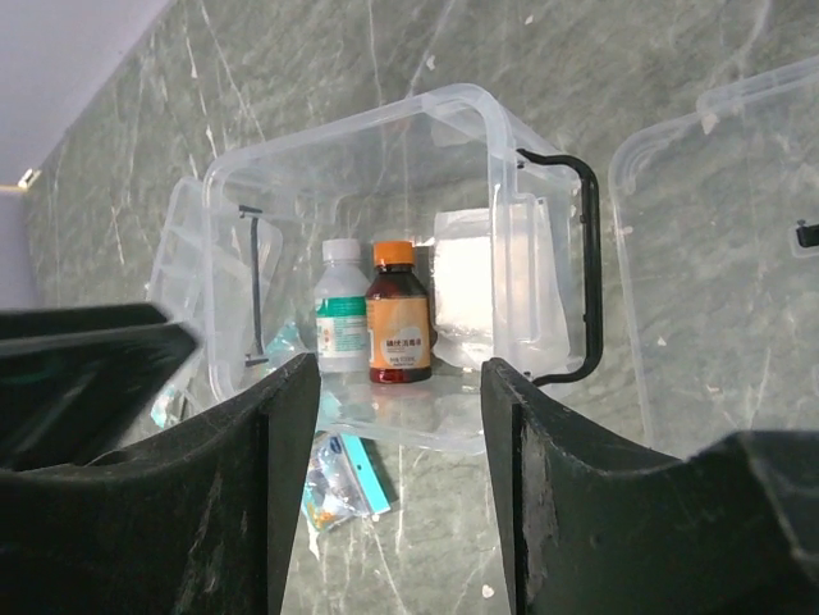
- Gripper fingertips to the orange cap at column 388, row 253, straight line: at most 16 inches?
1. Yes 2. No
- 1
- The white bottle to the left of the fingertips?
1. Yes 2. No
- 1
